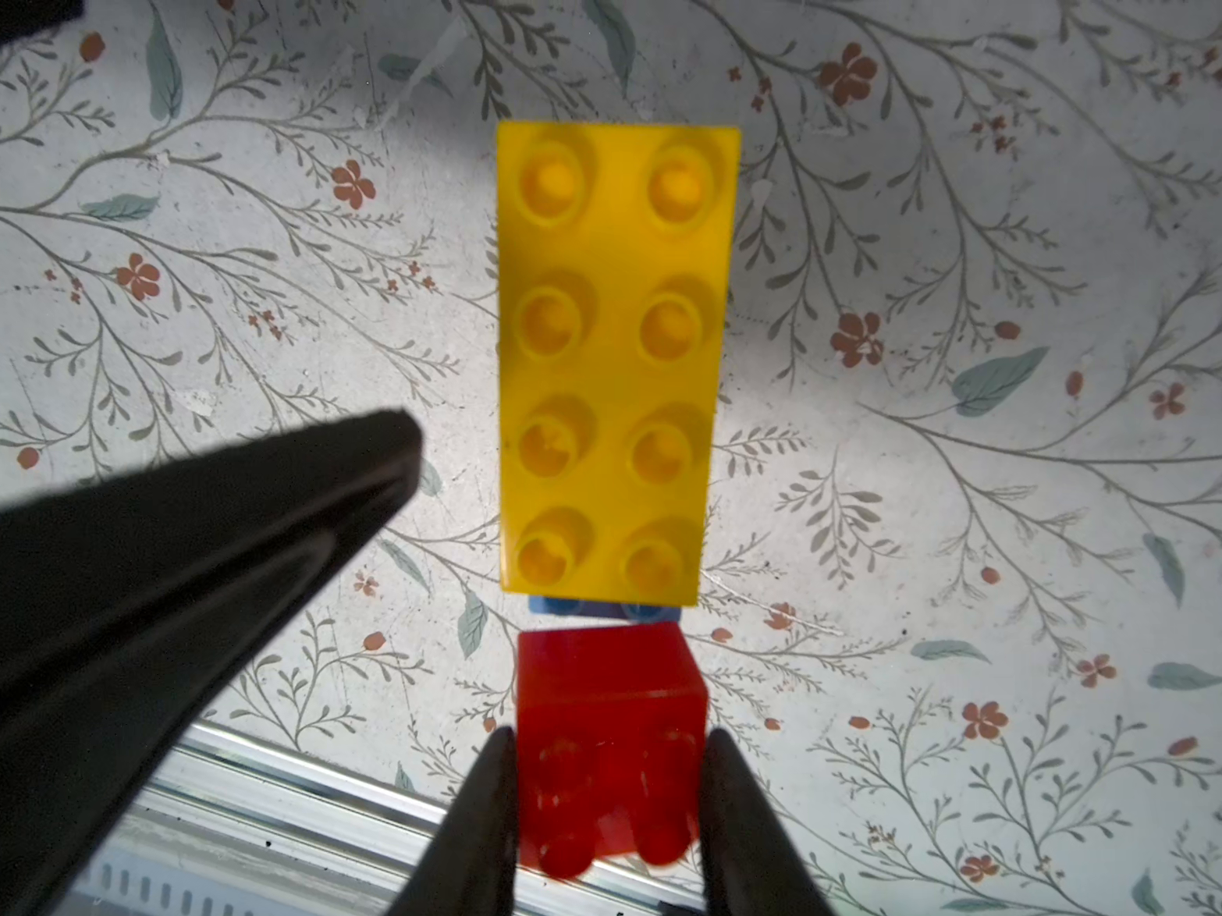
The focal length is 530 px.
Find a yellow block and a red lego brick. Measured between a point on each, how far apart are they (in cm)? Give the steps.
Yellow block: at (612, 356), depth ≈ 7.5 cm
Red lego brick: at (607, 728), depth ≈ 8.4 cm
Offset in the image plane ≈ 5.4 cm
Depth offset = 8.4 - 7.5 = 0.9 cm
Distance = sqrt(offset in the image plane^2 + depth offset^2) = sqrt(5.4^2 + 0.9^2) = 5.5 cm
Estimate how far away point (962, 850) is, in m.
0.242
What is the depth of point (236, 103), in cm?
17.3
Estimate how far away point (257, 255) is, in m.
0.186
